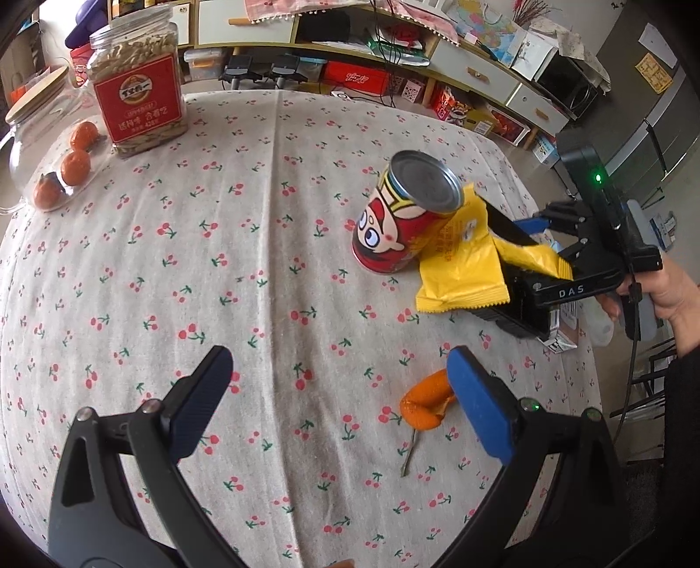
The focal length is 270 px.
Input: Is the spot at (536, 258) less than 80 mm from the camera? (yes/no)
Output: No.
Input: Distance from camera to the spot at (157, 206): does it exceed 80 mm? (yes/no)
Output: Yes.
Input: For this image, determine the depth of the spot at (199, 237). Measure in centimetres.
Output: 18 cm.
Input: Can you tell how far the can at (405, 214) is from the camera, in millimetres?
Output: 147 mm.
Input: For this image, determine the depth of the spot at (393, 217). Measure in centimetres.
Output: 16 cm.
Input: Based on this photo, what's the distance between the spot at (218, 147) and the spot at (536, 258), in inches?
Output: 11 in.
